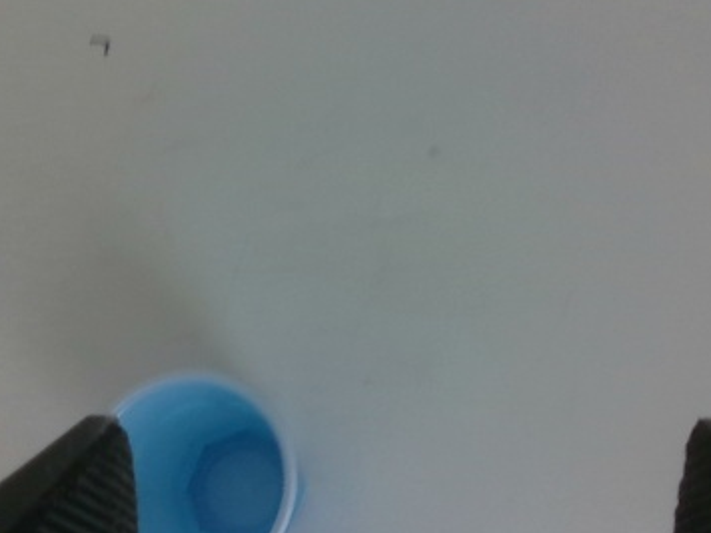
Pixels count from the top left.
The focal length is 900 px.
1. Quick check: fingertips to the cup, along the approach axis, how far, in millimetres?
around 205 mm
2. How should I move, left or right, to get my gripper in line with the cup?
left
